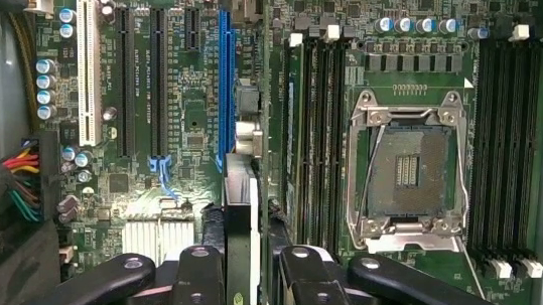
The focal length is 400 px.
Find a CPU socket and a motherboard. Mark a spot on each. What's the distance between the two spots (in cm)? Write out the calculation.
CPU socket: at (407, 198), depth ≈ 25.3 cm
Motherboard: at (389, 57), depth ≈ 23.9 cm
Difference in the image plane ≈ 9.1 cm
Depth difference = 25.3 - 23.9 = 1.4 cm
Straight-line distance = √(difference in the image plane² + depth difference²) = √(9.1² + 1.4²) = 9.2 cm
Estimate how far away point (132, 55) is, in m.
0.24
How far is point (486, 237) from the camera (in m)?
0.26
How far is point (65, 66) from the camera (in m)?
0.24
